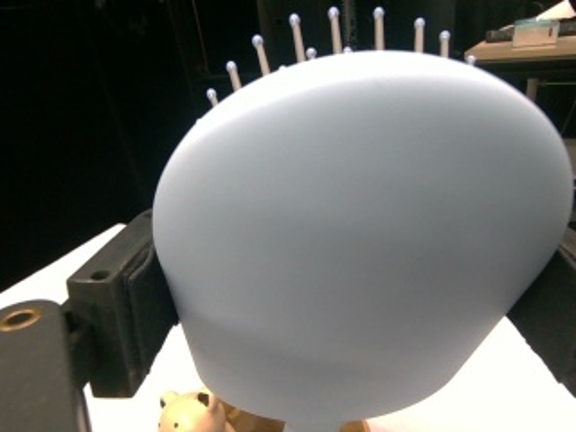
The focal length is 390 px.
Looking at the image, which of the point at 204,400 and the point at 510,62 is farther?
the point at 510,62

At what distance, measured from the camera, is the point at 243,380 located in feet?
0.295

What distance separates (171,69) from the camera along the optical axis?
133.5 centimetres

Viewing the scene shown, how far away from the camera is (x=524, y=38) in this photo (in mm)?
937

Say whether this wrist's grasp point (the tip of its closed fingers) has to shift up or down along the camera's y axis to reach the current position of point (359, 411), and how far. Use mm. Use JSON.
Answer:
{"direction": "down", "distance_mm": 39}

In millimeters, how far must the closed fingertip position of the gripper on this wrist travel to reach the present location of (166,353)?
258

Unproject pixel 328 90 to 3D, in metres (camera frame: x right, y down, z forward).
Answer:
(0.006, -0.019, 0.060)

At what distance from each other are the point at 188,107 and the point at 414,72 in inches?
55.61

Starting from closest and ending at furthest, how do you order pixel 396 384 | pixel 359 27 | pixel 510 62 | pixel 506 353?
pixel 396 384 → pixel 506 353 → pixel 510 62 → pixel 359 27

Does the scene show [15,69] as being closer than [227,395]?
No

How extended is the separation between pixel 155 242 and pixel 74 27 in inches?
51.43

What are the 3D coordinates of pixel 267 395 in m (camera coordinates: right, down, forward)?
(-0.005, 0.041, 0.090)

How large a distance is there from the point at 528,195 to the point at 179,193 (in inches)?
2.46

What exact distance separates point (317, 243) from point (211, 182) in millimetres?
21

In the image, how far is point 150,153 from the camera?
54.60 inches

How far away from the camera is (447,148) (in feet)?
0.204

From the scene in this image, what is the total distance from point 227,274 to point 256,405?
38 mm

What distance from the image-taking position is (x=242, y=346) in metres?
0.084

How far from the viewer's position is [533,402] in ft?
0.753

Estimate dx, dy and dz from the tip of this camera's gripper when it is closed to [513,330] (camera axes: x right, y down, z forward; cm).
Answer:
(15.2, 7.8, 16.6)

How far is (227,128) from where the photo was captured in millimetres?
64

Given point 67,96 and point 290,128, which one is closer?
point 290,128

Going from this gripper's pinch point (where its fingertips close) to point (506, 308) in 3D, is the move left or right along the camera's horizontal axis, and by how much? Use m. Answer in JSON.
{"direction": "right", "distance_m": 0.033}

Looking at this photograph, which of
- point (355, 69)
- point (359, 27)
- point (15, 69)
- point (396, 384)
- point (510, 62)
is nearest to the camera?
point (355, 69)

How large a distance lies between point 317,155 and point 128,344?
4.9 cm

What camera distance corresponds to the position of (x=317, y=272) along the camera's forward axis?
72 millimetres

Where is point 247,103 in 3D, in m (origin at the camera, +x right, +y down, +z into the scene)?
(-0.006, -0.018, 0.063)
